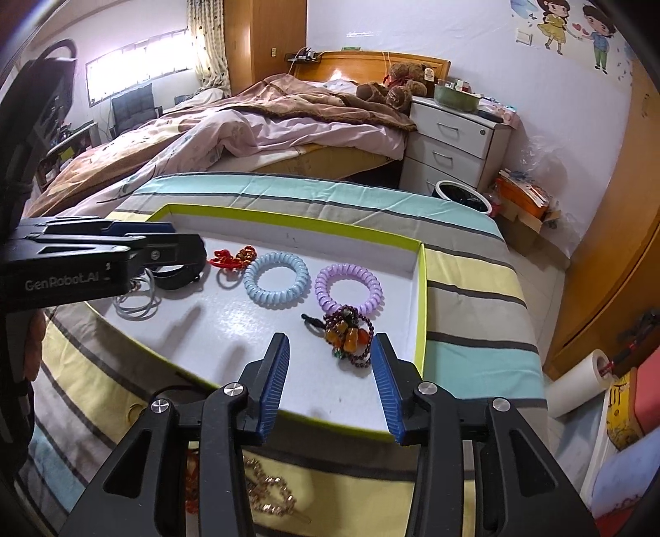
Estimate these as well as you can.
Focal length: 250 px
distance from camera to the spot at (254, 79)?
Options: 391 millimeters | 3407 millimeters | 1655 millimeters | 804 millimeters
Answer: 1655 millimeters
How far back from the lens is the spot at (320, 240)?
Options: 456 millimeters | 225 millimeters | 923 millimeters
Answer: 225 millimeters
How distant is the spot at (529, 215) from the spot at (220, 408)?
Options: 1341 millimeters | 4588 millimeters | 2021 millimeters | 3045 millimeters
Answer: 1341 millimeters
